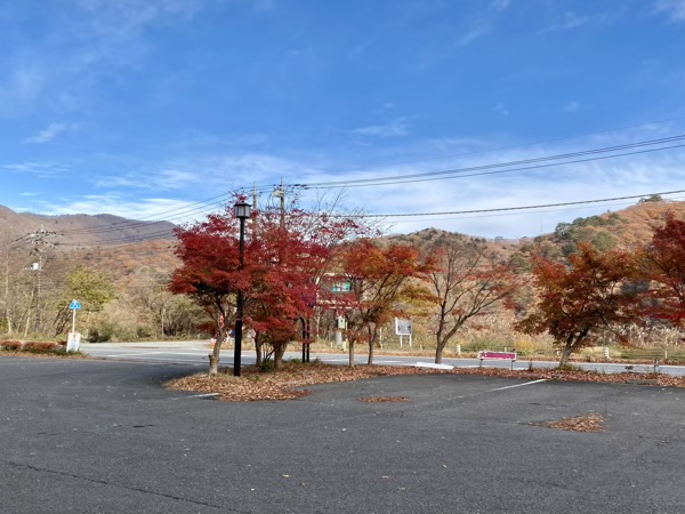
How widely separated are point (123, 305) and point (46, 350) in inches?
809

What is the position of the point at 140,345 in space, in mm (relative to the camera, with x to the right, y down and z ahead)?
(-13557, 5952, 35937)

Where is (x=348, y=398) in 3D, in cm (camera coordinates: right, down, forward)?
(11, 270, 1047)

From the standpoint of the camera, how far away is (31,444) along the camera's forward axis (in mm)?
5958

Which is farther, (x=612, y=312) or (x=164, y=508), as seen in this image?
(x=612, y=312)

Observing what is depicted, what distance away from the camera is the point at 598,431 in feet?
24.2

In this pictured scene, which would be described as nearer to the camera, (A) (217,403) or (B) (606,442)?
(B) (606,442)

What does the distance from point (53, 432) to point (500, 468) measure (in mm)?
5366

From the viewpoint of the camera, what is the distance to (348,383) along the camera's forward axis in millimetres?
13021

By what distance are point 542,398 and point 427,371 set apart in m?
5.82

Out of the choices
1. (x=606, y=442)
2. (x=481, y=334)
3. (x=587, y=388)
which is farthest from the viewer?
(x=481, y=334)

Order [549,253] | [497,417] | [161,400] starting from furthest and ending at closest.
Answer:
1. [549,253]
2. [161,400]
3. [497,417]

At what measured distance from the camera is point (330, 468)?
16.8 ft

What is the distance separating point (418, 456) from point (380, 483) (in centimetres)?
114

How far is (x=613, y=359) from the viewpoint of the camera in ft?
85.8

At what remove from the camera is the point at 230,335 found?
1473 cm

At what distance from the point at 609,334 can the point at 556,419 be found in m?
11.7

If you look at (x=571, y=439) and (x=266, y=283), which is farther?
(x=266, y=283)

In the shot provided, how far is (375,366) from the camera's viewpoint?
17.7 metres

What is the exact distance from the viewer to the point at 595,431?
738 centimetres

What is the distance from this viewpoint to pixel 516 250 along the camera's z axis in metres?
57.6

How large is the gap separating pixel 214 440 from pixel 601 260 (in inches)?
466

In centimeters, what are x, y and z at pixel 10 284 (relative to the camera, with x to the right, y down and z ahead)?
(-2248, 190, 3566)
